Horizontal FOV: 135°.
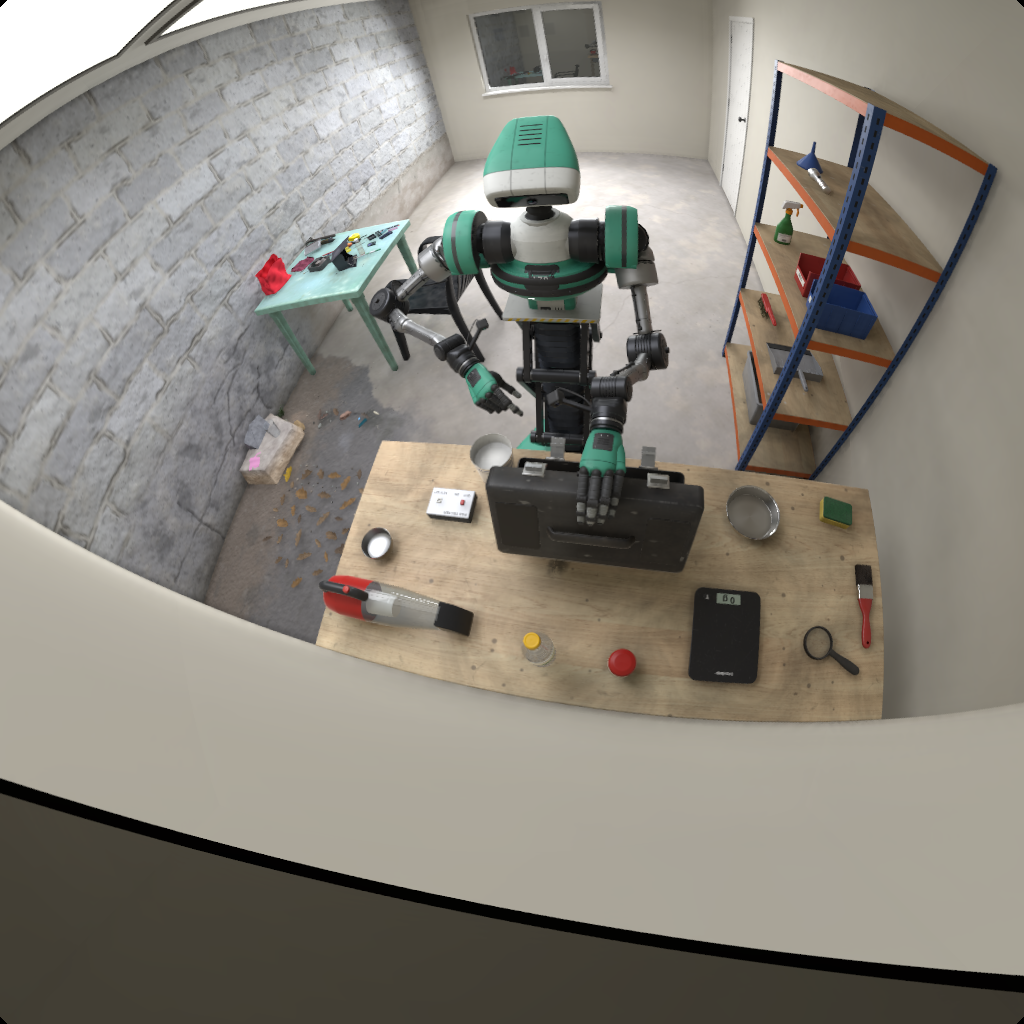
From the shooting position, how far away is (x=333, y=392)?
2.758 metres

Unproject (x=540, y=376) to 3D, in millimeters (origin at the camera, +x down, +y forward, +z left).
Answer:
(-437, 1351, -92)

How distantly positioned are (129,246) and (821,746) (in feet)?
9.067

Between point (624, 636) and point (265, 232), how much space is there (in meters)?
3.170

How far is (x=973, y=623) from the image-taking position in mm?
659

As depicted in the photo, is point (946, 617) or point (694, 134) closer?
point (946, 617)

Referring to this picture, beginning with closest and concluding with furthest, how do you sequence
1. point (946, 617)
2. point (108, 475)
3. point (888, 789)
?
point (888, 789) → point (946, 617) → point (108, 475)

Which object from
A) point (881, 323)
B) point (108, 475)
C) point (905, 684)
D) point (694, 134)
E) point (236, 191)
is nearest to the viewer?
point (905, 684)

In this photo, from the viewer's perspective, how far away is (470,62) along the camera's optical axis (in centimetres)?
318.9

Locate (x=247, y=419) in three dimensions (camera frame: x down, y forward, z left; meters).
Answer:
(-0.615, 2.468, 1.757)

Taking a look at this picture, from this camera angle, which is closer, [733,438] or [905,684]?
[905,684]

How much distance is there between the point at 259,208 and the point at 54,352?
1684 millimetres

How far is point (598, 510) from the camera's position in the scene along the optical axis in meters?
0.752

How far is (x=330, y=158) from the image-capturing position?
2.509 metres

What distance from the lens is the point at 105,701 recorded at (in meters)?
0.018

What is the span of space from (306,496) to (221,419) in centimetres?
77.3

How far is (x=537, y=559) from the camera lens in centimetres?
105.8

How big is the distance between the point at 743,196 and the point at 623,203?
1.178 m

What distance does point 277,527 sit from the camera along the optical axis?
7.696 ft

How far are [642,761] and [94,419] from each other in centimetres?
248.4

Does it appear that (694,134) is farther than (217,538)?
Yes

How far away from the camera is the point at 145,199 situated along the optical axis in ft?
4.116

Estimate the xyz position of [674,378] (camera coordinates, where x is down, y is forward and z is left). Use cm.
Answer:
(-78.3, 234.1, -95.3)
